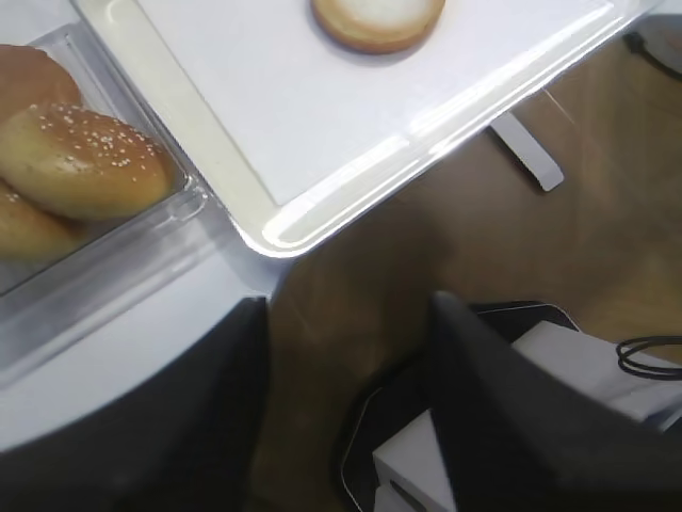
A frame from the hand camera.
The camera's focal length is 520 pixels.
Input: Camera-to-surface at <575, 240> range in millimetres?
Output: Around 1228 millimeters
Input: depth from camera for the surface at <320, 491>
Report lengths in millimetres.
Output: Around 1042 millimeters
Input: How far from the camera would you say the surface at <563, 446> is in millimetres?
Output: Around 60 millimeters
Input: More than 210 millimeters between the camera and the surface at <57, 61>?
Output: Yes
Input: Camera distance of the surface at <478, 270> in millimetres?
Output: Around 1200 millimeters
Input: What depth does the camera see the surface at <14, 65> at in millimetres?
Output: Around 329 millimeters
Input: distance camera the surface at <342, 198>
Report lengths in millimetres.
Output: Around 338 millimeters
